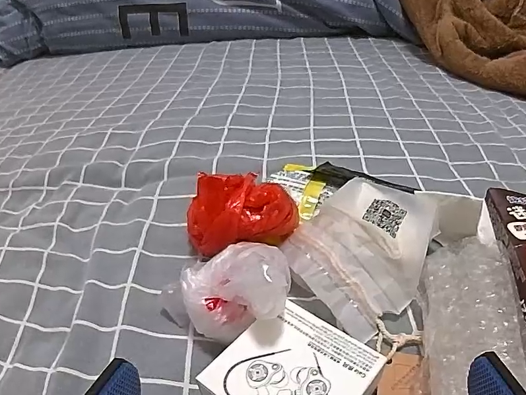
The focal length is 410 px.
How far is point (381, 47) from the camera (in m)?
0.76
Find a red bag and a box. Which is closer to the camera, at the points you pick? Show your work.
Red bag: at (231, 210), depth ≈ 26.8 cm
Box: at (290, 386), depth ≈ 18.9 cm
Depths: 18.9 < 26.8
Closer: box
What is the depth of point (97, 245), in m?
0.30
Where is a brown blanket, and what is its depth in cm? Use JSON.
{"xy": [495, 7], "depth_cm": 62.4}
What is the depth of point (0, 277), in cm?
27.4
